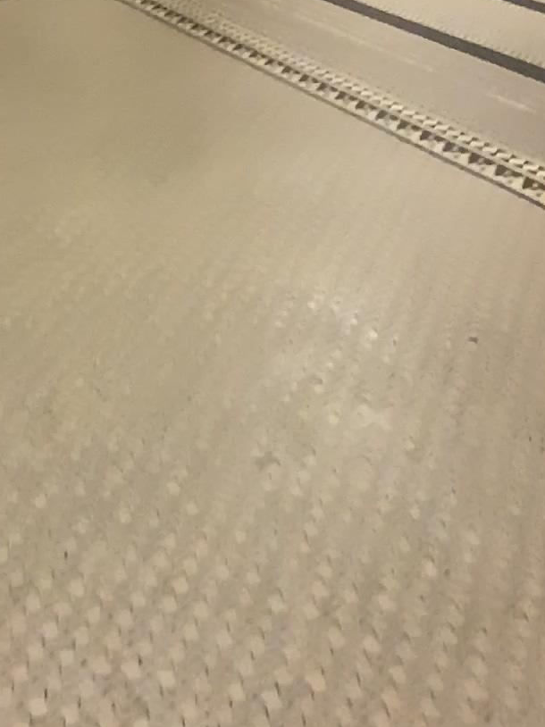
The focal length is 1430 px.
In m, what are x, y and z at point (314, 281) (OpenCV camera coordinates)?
(0.10, -0.20, 3.50)

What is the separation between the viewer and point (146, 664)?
2.24m

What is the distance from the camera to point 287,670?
223 centimetres

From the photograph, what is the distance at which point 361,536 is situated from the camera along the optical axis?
255 cm

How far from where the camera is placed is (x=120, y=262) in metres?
3.61

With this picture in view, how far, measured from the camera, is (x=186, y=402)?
297cm

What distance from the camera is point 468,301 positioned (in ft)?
11.2

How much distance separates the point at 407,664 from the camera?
2.25 metres

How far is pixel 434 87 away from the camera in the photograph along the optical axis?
16.0ft

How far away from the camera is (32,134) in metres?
4.52
